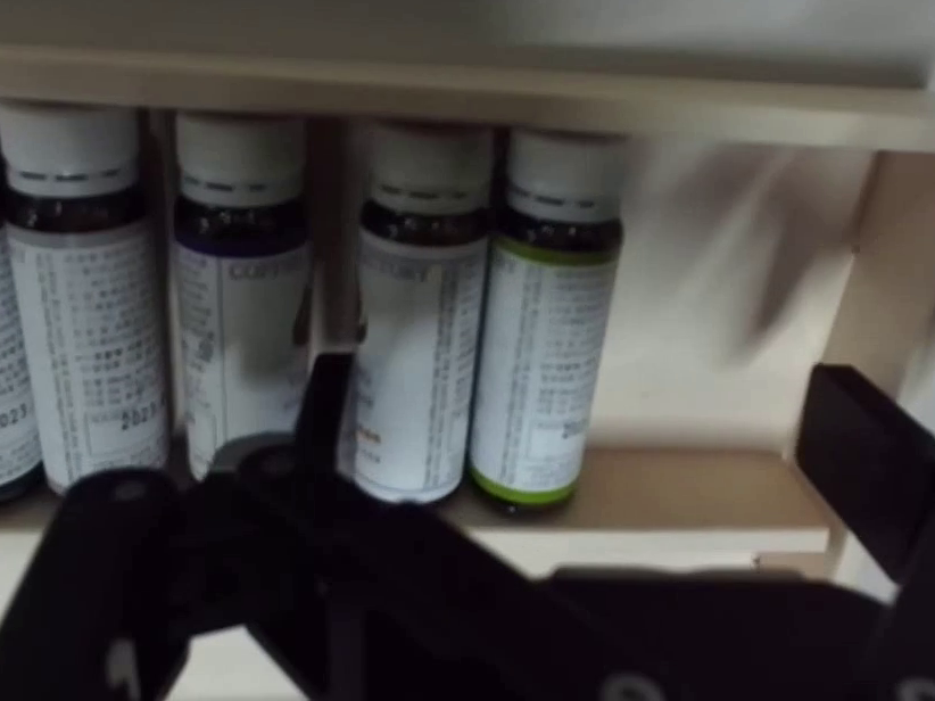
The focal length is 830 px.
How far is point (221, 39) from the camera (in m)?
0.15
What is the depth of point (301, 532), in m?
0.10
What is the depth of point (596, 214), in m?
0.14
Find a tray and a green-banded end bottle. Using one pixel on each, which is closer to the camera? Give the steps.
Tray: at (377, 84), depth ≈ 13.0 cm
Green-banded end bottle: at (543, 372), depth ≈ 15.6 cm
Compare the depths: 13.0 < 15.6
Answer: tray
